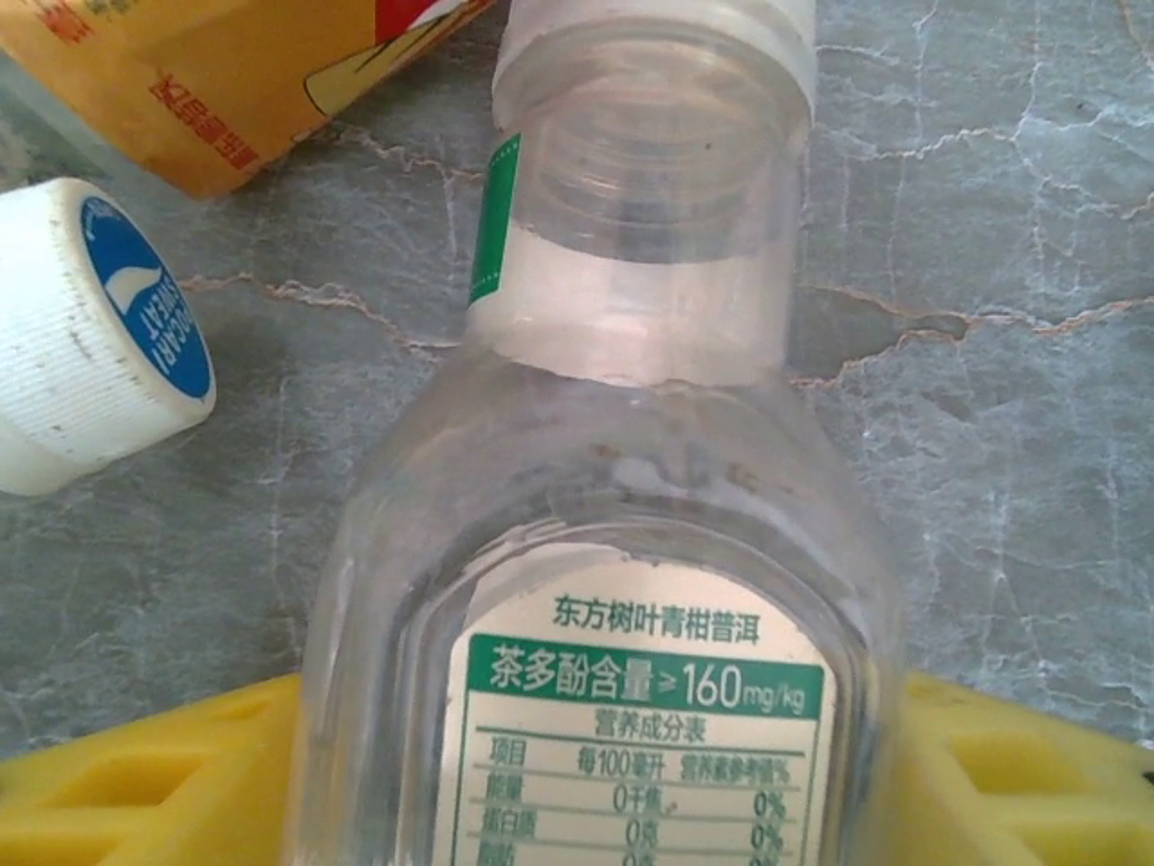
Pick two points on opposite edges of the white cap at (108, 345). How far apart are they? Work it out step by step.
Real span ≈ 3.0 cm
Endpoints: (108, 197), (108, 464)
Span in the image = 464 - 197 = 267 px
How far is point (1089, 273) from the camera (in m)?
0.13
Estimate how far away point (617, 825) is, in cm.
6.0
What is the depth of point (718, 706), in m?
0.06
